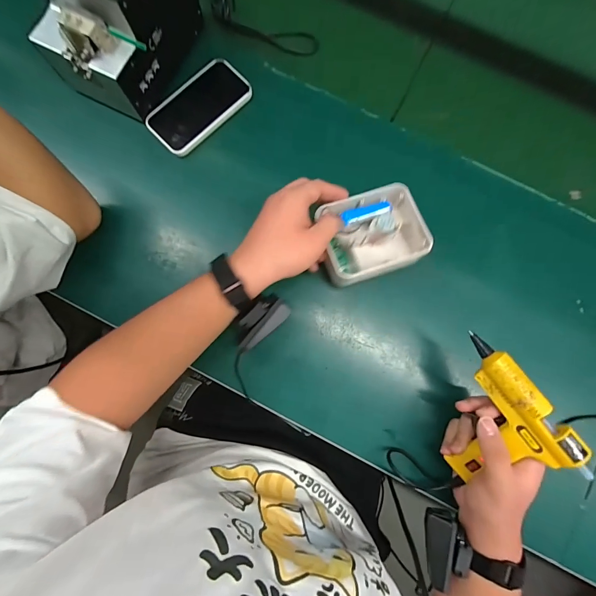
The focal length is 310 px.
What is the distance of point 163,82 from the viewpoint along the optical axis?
1.446 feet

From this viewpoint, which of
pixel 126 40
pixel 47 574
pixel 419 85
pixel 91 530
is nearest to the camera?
pixel 47 574

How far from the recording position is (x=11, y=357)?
479 mm

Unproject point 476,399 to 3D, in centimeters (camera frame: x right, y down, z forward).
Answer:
(20.0, 11.4, 35.1)

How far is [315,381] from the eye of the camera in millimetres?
417

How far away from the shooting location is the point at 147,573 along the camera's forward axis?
201 millimetres

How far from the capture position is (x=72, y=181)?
0.36 metres

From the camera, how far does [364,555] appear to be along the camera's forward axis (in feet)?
1.06

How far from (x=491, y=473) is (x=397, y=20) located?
0.65 meters

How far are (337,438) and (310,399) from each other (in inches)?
2.35

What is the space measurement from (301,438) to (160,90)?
0.59 m

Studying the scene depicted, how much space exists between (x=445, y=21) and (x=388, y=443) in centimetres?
65.1

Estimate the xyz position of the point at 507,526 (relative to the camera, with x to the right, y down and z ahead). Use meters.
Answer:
(0.208, 0.226, 0.310)

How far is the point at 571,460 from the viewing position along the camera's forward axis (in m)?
0.29

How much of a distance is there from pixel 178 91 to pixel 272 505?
1.851 ft

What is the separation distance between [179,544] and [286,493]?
203 millimetres

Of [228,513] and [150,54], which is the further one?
[150,54]

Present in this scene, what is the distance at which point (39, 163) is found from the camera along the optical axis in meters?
0.32

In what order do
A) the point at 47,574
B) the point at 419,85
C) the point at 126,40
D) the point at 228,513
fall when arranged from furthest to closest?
the point at 419,85 → the point at 126,40 → the point at 228,513 → the point at 47,574

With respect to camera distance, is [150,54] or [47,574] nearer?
[47,574]

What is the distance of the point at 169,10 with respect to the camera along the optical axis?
398 millimetres

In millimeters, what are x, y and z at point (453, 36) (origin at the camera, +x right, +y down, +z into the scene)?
(248, -416, 498)
